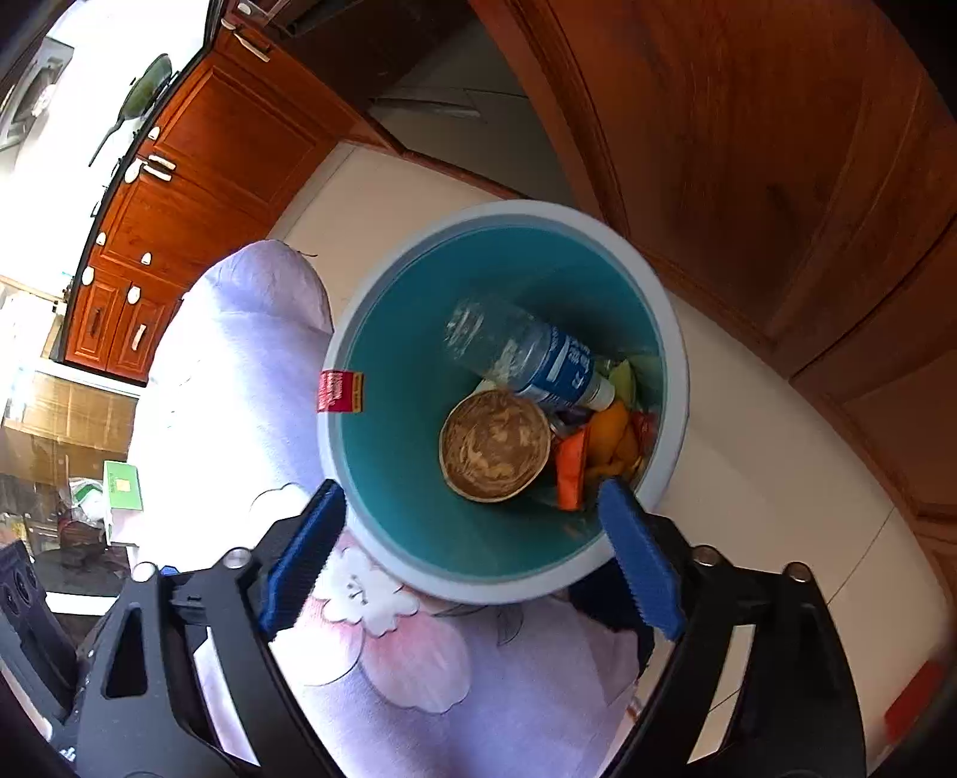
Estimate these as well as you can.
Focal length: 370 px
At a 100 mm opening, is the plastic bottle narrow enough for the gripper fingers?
yes
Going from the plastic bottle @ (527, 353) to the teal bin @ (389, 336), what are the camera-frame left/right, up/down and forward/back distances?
left 107 mm, then up 15 mm, then forward 10 mm
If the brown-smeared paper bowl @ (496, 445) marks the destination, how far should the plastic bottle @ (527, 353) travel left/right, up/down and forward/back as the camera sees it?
left 19 mm, then down 80 mm, then forward 72 mm
